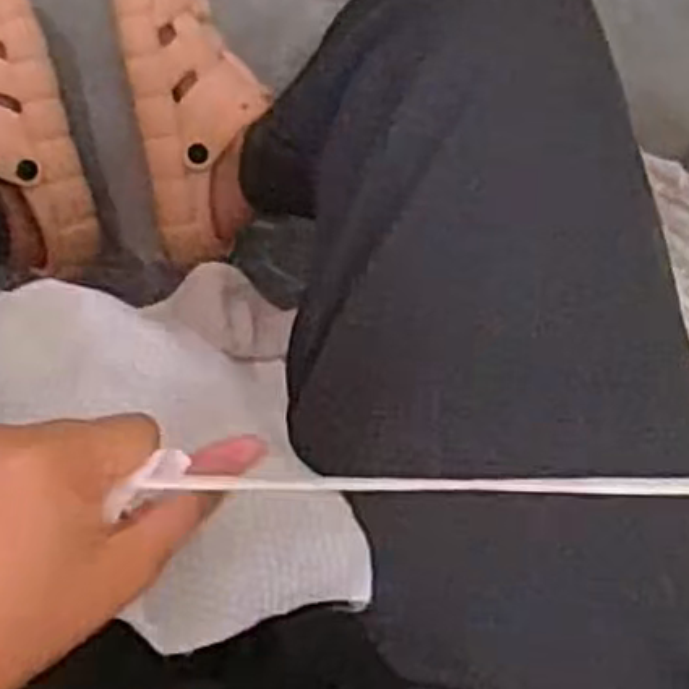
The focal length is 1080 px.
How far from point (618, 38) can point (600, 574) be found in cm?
59.6

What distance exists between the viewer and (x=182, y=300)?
1.848ft

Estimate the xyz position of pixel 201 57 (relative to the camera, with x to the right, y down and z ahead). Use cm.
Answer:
(-10.5, -21.2, 78.0)

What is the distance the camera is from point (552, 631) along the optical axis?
405mm

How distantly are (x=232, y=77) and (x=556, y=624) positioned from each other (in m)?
0.506

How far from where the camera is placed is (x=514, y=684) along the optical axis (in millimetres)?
399

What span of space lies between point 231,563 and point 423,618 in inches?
2.93

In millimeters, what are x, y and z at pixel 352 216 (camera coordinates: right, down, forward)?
(4, -55, 458)

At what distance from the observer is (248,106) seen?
0.776 meters

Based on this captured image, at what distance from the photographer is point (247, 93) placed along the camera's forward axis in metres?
0.781

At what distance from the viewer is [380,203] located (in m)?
0.446

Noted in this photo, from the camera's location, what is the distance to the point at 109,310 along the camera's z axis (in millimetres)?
461

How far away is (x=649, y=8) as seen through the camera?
2.851 feet

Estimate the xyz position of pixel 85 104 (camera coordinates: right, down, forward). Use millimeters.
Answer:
(-219, -205, 904)

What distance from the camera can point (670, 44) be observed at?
0.871 metres
